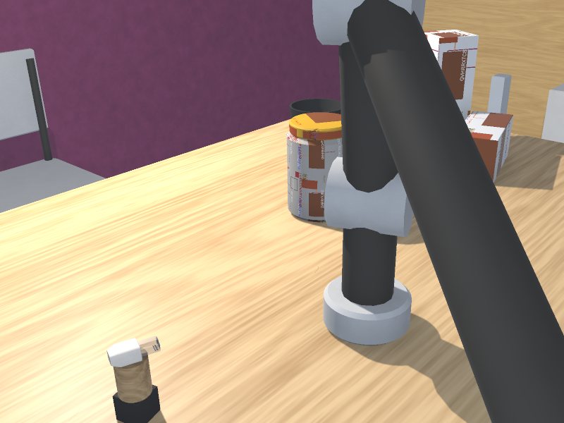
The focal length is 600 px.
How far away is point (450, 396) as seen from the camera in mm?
500

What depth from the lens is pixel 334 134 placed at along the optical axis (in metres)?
0.757

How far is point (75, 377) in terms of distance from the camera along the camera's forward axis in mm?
531

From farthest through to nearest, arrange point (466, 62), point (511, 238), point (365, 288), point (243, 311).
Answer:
point (466, 62)
point (243, 311)
point (365, 288)
point (511, 238)

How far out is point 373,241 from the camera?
1.751 ft

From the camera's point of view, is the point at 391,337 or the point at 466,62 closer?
the point at 391,337

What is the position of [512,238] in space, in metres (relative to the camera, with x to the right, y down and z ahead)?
(0.124, 0.015, 0.324)

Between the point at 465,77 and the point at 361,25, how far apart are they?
0.650 m

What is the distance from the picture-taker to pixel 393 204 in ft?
1.655

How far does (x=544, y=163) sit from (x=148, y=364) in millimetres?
779

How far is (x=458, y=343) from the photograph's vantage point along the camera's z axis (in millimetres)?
564

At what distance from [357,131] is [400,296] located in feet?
0.589

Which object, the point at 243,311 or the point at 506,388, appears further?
the point at 243,311

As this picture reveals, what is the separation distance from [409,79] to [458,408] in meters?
0.273

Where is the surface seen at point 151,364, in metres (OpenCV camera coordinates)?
(-0.118, 0.138, 0.544)

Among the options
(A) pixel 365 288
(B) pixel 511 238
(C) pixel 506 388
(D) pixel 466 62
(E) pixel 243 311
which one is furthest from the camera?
(D) pixel 466 62

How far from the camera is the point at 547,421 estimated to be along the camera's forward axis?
27.6 cm

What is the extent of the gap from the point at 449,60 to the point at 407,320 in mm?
562

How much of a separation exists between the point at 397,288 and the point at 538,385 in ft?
0.998

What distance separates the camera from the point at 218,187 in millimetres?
928

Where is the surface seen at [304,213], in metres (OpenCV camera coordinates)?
(0.030, 0.003, 0.802)

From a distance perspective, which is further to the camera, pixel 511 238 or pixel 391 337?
pixel 391 337

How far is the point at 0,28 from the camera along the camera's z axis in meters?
2.606
